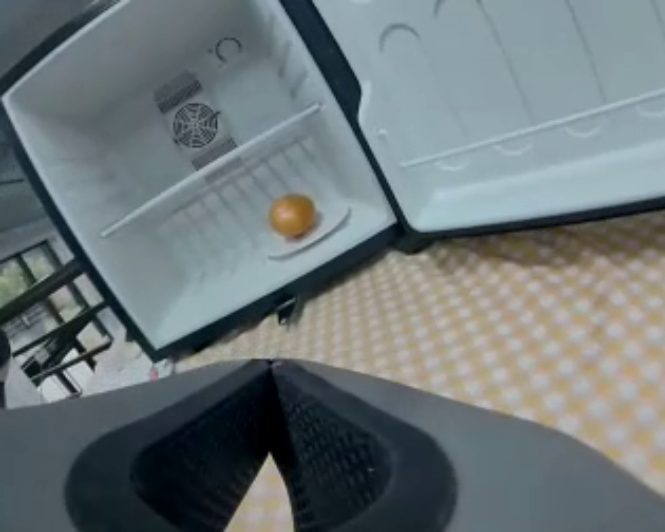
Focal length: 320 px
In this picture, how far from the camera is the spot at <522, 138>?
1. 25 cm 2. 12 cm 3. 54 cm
1. 25 cm
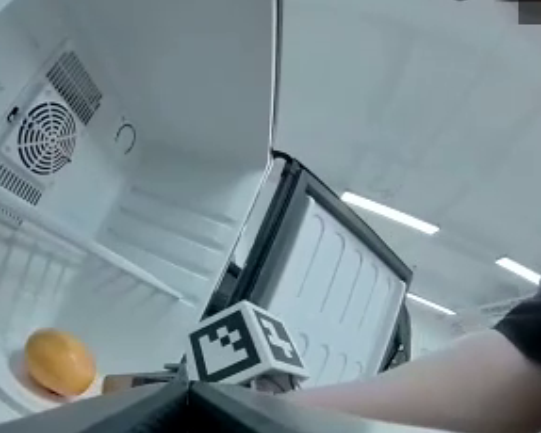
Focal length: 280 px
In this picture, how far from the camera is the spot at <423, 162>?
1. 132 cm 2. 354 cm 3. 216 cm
2. 354 cm
